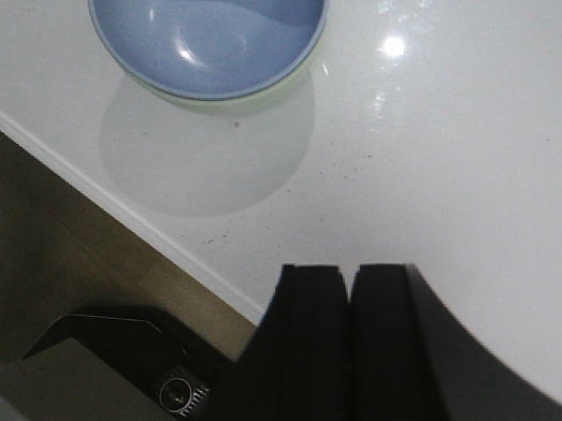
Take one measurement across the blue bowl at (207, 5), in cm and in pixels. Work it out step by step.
True span: about 13.2 cm
Opposite edges: (89, 9), (326, 9)
Span in the image = 326 - 89 = 237 px
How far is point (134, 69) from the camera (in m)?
0.294
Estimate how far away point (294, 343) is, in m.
0.087
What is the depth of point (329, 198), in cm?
34.1
